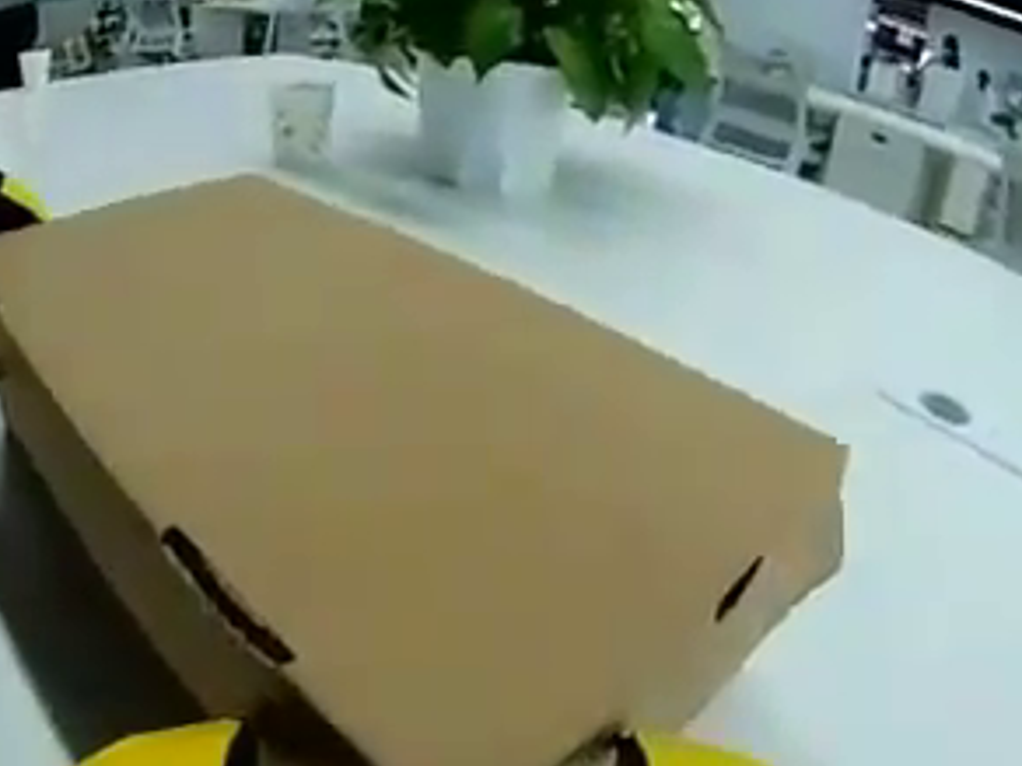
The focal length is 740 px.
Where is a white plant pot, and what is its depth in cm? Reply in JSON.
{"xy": [495, 131], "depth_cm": 63.9}
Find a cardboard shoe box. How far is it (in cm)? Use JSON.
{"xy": [425, 522], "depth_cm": 13.7}
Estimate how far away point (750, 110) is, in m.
2.925
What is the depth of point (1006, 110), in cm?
429.9
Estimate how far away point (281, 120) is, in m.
0.695
